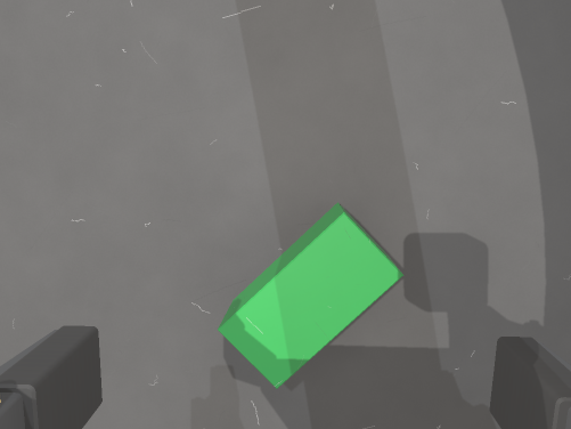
### Is the block less than 50 millimeters from the gripper's fingertips?
(1) No
(2) Yes
1

### which direction should the robot hand go, and how much, to face the spot at <393, 23> straight on
(1) 48 millimeters to the left / 120 millimeters up
(2) 48 millimeters to the right / 120 millimeters up
(3) 48 millimeters to the right / 120 millimeters down
(4) 48 millimeters to the left / 120 millimeters down
2

### Gripper-to-spot at <391, 121> alignment offset, please.
(1) 48 millimeters to the right / 70 millimeters up
(2) 48 millimeters to the right / 70 millimeters down
(3) 48 millimeters to the left / 70 millimeters up
(4) 48 millimeters to the left / 70 millimeters down
1

### What's the approach distance from the fingertips to the spot at <211, 315>?
(1) 14 millimeters
(2) 28 millimeters
(3) 109 millimeters
(4) 55 millimeters
3

